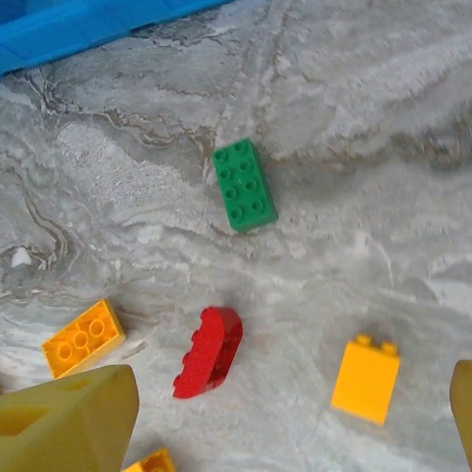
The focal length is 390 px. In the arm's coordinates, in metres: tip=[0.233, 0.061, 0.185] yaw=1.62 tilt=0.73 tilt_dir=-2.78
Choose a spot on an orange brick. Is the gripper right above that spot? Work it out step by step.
Orange brick: pixel (366, 381)
Spot straight below the gripper: (358, 352)
Error right in the picture: about 0.003 m
Error up in the picture: about -0.016 m
Picture right, in the arm's axes = (cos(yaw), sin(yaw)) = (cos(1.62), sin(1.62)) = (-0.049, 0.999)
Picture up, in the arm's axes = (-sin(yaw), cos(yaw)) = (-0.999, -0.049)
Move = error right * picture right + error up * picture up = 0.003 * (-0.049, 0.999) + (-0.016) * (-0.999, -0.049) = (0.016, 0.004) m
Target = tip + move = (0.233, 0.061) + (0.016, 0.004) = (0.249, 0.065) m
Distance to move = sqrt(0.016^2 + 0.004^2) = 0.016 m
Lined up (within 0.02 m)? 0.016 < 0.02, so yes
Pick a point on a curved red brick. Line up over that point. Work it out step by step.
Curved red brick: pixel (208, 351)
Spot straight below the gripper: (358, 352)
Error right in the picture: about -0.095 m
Error up in the picture: about 0.002 m
Picture right, in the arm's axes = (cos(yaw), sin(yaw)) = (cos(1.62), sin(1.62)) = (-0.049, 0.999)
Picture up, in the arm's axes = (-sin(yaw), cos(yaw)) = (-0.999, -0.049)
Move = error right * picture right + error up * picture up = -0.095 * (-0.049, 0.999) + 0.002 * (-0.999, -0.049) = (0.003, -0.095) m
Target = tip + move = (0.233, 0.061) + (0.003, -0.095) = (0.236, -0.034) m
Distance to move = sqrt(0.003^2 + (-0.095)^2) = 0.095 m
Lined up to begin with (within 0.02 m)? 0.095 >= 0.02, so no
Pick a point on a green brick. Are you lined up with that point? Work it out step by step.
Green brick: pixel (244, 184)
Spot straight below the gripper: (358, 352)
Error right in the picture: about -0.074 m
Error up in the picture: about 0.116 m
Picture right, in the arm's axes = (cos(yaw), sin(yaw)) = (cos(1.62), sin(1.62)) = (-0.049, 0.999)
Picture up, in the arm's axes = (-sin(yaw), cos(yaw)) = (-0.999, -0.049)
Move = error right * picture right + error up * picture up = -0.074 * (-0.049, 0.999) + 0.116 * (-0.999, -0.049) = (-0.112, -0.080) m
Target = tip + move = (0.233, 0.061) + (-0.112, -0.080) = (0.121, -0.019) m
Distance to move = sqrt((-0.112)^2 + (-0.080)^2) = 0.138 m
Lined up (within 0.02 m)? 0.138 >= 0.02, so no
